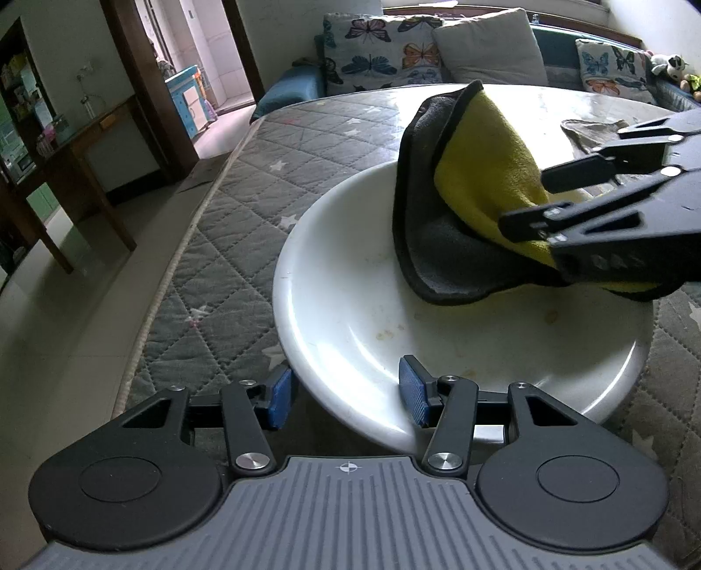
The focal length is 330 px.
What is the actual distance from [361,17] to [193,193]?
4.681ft

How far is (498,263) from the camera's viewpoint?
18.5cm

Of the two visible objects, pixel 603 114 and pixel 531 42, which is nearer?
pixel 603 114

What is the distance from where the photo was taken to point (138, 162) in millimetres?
1903

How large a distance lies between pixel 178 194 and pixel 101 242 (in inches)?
26.96

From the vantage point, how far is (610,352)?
11.9 cm

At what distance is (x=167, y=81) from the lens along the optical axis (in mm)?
2020

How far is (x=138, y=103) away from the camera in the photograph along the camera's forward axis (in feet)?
5.187

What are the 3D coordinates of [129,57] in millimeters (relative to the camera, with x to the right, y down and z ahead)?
(-1396, -1464, 1330)

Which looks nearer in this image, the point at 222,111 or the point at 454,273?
the point at 454,273

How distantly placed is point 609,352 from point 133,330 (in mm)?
1522

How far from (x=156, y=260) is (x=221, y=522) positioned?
173.6 cm

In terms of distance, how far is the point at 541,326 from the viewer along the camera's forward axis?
161 millimetres

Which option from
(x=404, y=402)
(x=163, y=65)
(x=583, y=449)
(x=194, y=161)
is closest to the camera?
(x=583, y=449)

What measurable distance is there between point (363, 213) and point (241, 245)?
11.9cm

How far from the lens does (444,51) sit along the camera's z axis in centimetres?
126.5

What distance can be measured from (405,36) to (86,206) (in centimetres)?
274.4

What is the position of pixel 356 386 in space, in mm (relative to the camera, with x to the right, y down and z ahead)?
(3, 42, 137)

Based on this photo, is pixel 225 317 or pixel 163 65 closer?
pixel 225 317

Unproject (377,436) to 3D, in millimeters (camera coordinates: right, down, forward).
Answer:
(10, 55, 113)

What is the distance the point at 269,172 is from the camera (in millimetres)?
366

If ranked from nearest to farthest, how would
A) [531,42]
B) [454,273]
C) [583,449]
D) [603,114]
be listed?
[583,449] → [454,273] → [603,114] → [531,42]

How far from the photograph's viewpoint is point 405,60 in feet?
4.251
